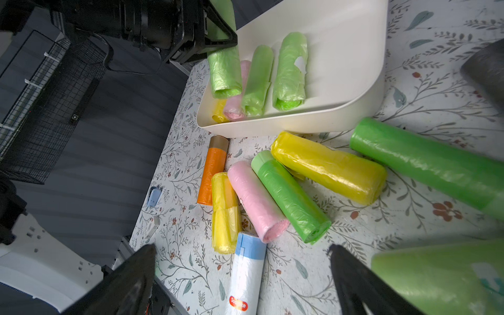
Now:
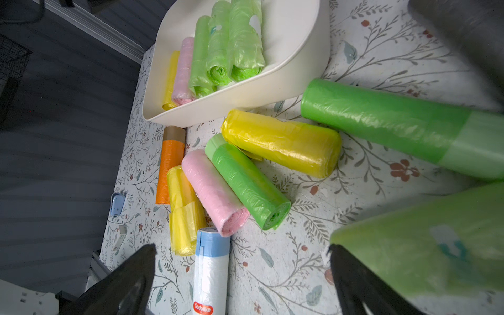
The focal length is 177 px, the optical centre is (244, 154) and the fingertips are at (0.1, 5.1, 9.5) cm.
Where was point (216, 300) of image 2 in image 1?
[251, 298]
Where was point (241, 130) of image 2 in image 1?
[291, 151]
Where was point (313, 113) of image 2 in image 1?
[362, 147]
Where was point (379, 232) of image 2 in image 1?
[422, 261]
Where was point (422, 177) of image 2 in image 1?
[465, 220]
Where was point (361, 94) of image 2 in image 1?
[410, 138]
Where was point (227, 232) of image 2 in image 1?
[266, 239]
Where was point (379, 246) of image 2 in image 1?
[422, 272]
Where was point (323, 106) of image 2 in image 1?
[373, 143]
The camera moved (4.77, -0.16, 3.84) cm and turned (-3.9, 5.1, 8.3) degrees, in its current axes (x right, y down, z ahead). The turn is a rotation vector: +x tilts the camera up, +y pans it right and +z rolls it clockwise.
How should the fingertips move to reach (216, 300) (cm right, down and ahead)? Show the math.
Match in image 1: (251, 298)
Lens distortion: small
With the camera's turn undone = (251, 298) rotated by (3.9, -5.1, -8.3) degrees = (254, 277)
Parallax in x = 254 − 216 = 38 px
Pixels from centre = 254 − 244 = 10 px
Depth = (focal length × move right − pixels from centre × move ahead) / parallax = (177 × 4.77 − 10 × 3.84) / 38 = (844.29 − 38.4) / 38 = 805.89 / 38 = 21.2 cm
Right of the camera ≈ -3.3 cm
Down from the camera ≈ 16.4 cm
From the fingertips = (right, down, depth) − fingertips = (-3.3, 16.4, 21.2) − (0.1, 5.1, 9.5) = (-3.4, 11.3, 11.7) cm
If I closed now, would that point be between the fingertips? no
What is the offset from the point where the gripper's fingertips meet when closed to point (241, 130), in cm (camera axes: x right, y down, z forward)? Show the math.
Match in image 1: (291, 151)
Lens distortion: small
With the camera's turn undone = (291, 151) rotated by (3.9, -5.1, -8.3) degrees = (273, 134)
Parallax in x = 273 − 241 = 32 px
Pixels from centre = 273 − 244 = 29 px
Depth = (focal length × move right − pixels from centre × move ahead) / parallax = (177 × 4.77 − 29 × 3.84) / 32 = (844.29 − 111.36) / 32 = 732.93 / 32 = 22.9 cm
Right of the camera ≈ -0.4 cm
Down from the camera ≈ -2.9 cm
From the fingertips = (right, down, depth) − fingertips = (-0.4, -2.9, 22.9) − (0.1, 5.1, 9.5) = (-0.5, -8.0, 13.4) cm
If I closed now, would that point be between the fingertips? no
